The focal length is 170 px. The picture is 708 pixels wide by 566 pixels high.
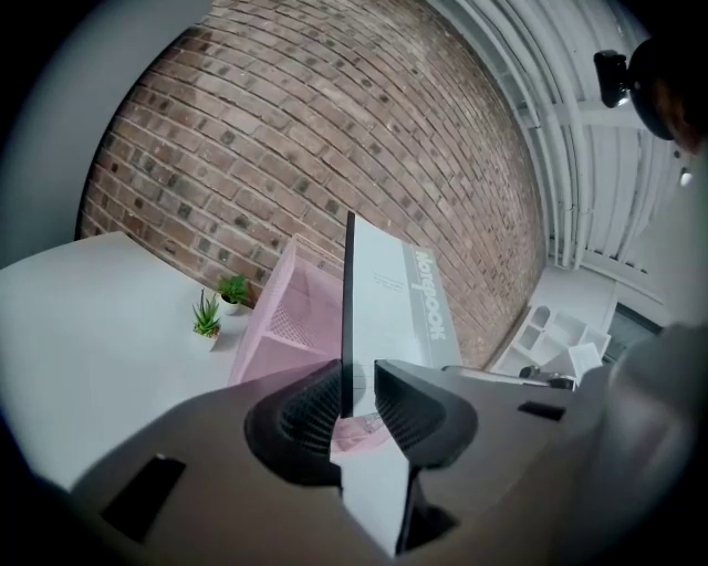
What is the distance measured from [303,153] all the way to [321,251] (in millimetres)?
290

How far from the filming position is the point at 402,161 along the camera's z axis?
0.48m

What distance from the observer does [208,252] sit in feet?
1.26

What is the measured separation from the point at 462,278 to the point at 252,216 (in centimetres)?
96.0

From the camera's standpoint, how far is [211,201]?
34.3 cm

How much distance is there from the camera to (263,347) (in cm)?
10.9

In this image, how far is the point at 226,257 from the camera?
16.07 inches

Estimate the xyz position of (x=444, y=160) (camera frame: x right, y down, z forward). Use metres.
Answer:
(0.351, -0.472, 0.525)

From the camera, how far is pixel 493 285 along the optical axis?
982 mm

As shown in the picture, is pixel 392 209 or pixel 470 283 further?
pixel 470 283

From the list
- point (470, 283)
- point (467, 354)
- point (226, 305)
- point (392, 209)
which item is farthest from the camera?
point (467, 354)

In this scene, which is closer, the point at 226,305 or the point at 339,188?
the point at 226,305

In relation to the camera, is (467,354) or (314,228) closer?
(314,228)

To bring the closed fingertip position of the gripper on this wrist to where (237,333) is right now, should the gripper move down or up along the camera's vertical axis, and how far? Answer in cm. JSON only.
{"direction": "down", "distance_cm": 7.6}

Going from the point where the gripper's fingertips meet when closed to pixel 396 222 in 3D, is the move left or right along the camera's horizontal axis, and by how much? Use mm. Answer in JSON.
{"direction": "right", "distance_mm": 139}

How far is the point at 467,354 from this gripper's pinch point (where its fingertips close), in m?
1.60

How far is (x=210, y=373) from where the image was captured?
0.22 metres

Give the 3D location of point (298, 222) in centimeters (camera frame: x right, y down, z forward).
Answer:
(-16.1, -16.6, 45.0)

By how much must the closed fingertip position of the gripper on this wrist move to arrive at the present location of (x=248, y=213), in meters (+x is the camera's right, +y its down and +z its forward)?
(-0.297, -0.236, 0.283)

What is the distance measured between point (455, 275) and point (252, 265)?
2.858 ft

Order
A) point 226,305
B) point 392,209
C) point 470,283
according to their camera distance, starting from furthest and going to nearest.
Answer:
1. point 470,283
2. point 392,209
3. point 226,305

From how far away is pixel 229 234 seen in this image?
393 mm

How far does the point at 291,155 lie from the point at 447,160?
58.0 centimetres

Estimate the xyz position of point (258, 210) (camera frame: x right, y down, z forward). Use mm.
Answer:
(-263, -192, 400)

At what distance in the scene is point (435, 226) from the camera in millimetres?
617

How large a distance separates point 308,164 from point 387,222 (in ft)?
1.01

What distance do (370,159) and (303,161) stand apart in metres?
0.20
